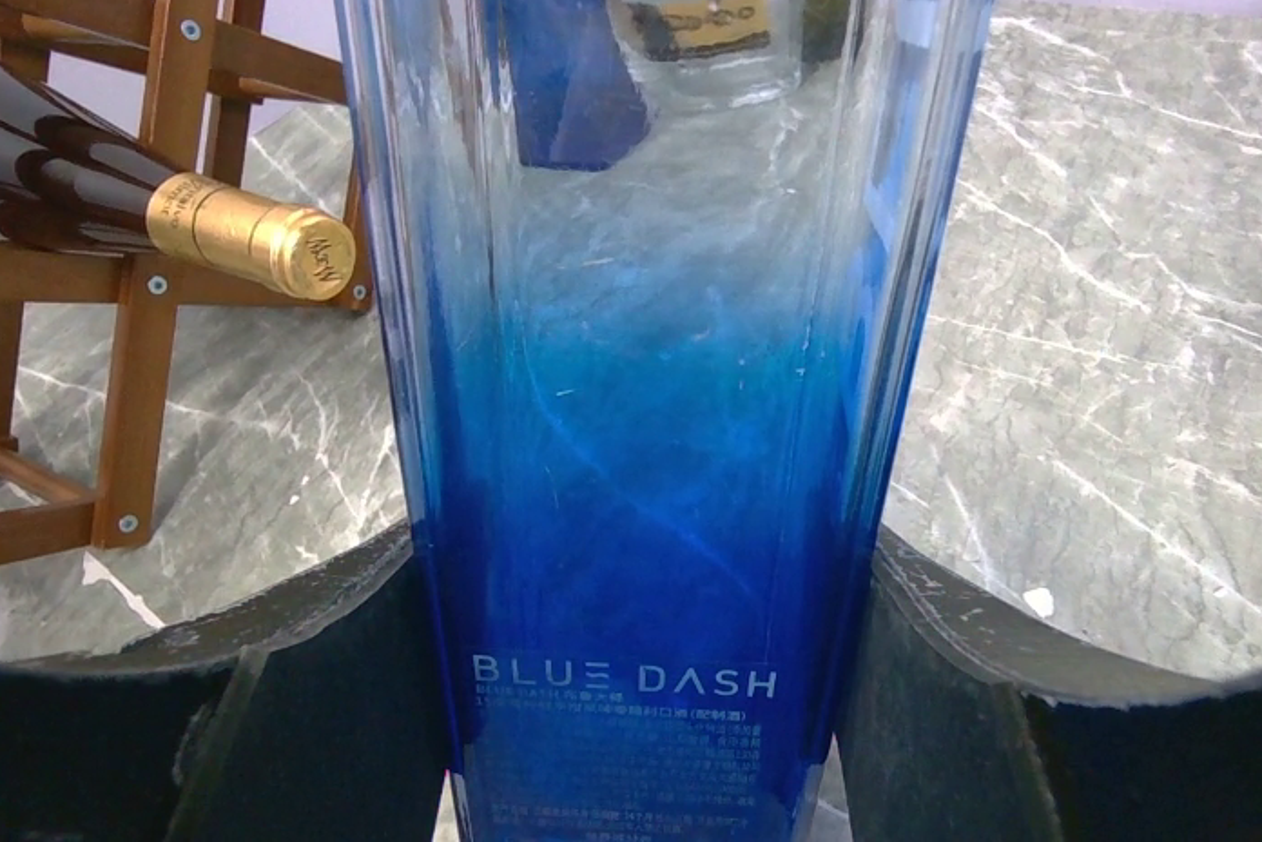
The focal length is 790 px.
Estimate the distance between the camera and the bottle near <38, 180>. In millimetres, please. 278 mm
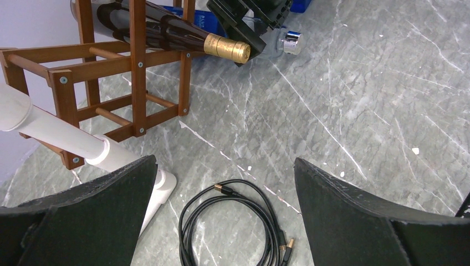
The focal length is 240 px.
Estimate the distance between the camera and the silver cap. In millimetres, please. 386 mm
